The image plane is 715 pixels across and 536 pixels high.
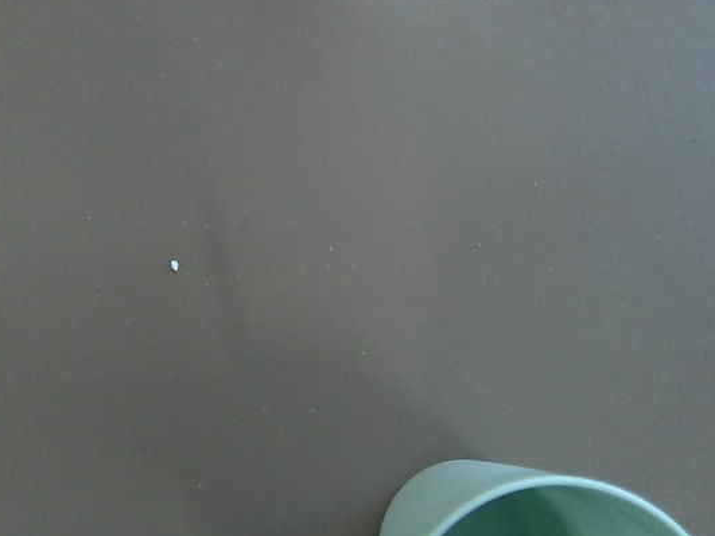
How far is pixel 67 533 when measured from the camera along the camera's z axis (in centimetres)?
20.2

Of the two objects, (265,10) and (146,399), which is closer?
(146,399)

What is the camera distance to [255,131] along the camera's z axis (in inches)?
8.92

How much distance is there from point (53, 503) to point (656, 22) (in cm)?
28.3

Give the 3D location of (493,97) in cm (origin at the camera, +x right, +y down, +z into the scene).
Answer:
(5.1, -6.5, 23.8)

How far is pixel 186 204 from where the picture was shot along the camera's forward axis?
220 millimetres

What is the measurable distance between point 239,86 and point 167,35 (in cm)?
3.3

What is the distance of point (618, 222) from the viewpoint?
237 millimetres

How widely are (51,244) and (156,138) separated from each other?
52 millimetres

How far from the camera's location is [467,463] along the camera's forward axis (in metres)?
0.208

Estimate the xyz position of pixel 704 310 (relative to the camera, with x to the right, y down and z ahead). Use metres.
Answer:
(0.128, 0.016, 0.236)

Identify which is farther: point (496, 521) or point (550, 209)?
point (550, 209)

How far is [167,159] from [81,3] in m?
0.068

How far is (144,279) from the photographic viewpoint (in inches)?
8.48

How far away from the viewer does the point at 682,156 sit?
0.243 m

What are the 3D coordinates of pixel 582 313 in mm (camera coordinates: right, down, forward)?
(81, 16, 231)

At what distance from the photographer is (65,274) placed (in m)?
0.213

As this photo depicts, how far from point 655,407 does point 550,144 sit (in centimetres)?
10.2

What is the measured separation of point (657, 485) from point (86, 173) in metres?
0.230

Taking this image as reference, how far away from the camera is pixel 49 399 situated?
0.678 feet
